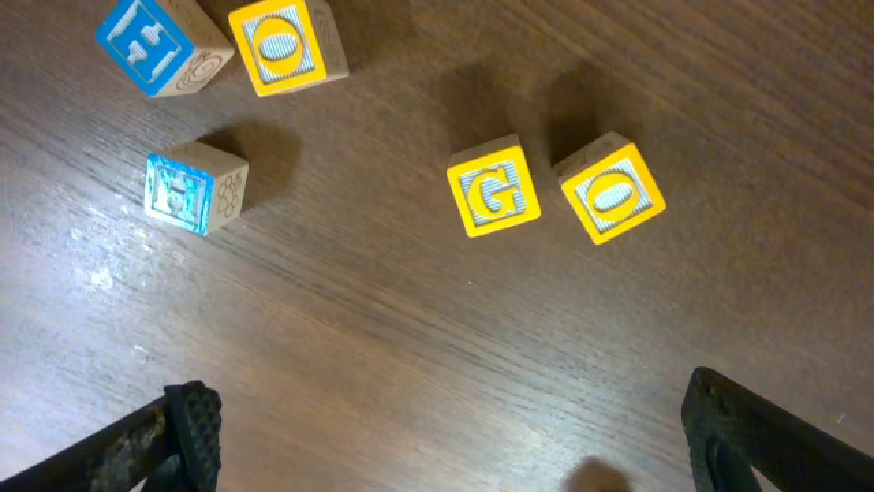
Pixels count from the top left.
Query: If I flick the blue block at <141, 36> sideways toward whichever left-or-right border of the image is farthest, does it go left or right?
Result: right
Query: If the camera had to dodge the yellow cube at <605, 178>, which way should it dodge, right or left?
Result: left
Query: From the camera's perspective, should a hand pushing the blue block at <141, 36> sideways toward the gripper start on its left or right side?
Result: left
